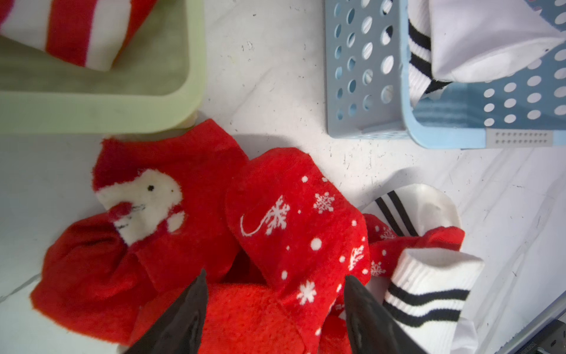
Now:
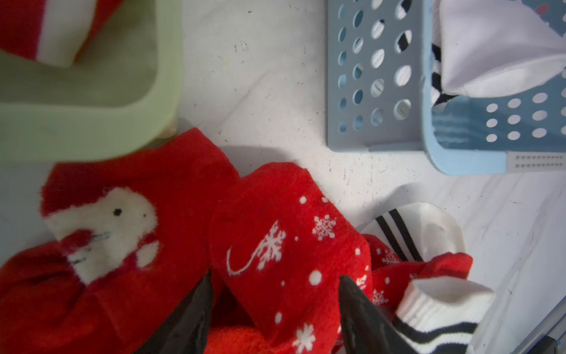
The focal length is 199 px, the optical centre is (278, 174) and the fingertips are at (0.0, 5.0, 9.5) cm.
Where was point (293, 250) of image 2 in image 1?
[296, 220]
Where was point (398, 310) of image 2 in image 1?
[393, 276]
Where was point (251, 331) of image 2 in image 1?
[262, 288]
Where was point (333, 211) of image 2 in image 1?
[332, 189]
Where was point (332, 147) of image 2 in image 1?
[332, 134]
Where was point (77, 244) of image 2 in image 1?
[121, 213]
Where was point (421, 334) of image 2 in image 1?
[414, 297]
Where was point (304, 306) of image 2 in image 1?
[306, 267]
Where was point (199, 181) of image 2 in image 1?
[215, 164]
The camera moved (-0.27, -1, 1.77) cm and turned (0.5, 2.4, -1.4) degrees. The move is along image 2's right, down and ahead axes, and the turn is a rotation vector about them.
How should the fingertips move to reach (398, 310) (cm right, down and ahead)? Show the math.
Match in image 1: (393, 276)
Lens distortion: small
Corrected for the turn = (393, 276) rotated by (-0.5, -2.4, 1.4) degrees = (380, 278)
Parallax in y = 278 - 310 = -32 px
Pixels from centre = 278 - 174 = 104 px
Depth = (focal length * move down - pixels from centre * move ahead) / parallax = (199 * (-1) - 104 * 1.77) / (-32) = (-199 - 184.08) / (-32) = -383.08 / (-32) = 12.0 cm
Right of the camera: about 7.3 cm
Down from the camera: about 7.7 cm
Offset = (right, down, depth) - fingertips = (7.3, 7.7, 12.0) - (0.0, 5.0, 9.5) = (7.3, 2.7, 2.5) cm
If I closed now, would that point be between the fingertips? no
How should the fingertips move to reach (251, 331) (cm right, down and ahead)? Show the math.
Match in image 1: (262, 288)
Lens distortion: small
Corrected for the turn = (262, 288) rotated by (-0.5, -2.4, 1.4) degrees = (251, 290)
Parallax in y = 290 - 331 = -41 px
Pixels from centre = 290 - 174 = 116 px
Depth = (focal length * move down - pixels from centre * move ahead) / parallax = (199 * (-1) - 116 * 1.77) / (-41) = (-199 - 205.32) / (-41) = -404.32 / (-41) = 9.9 cm
Right of the camera: about -1.3 cm
Down from the camera: about 7.3 cm
Offset = (right, down, depth) - fingertips = (-1.3, 7.3, 9.9) - (0.0, 5.0, 9.5) = (-1.3, 2.3, 0.4) cm
If I closed now, would that point be between the fingertips? no
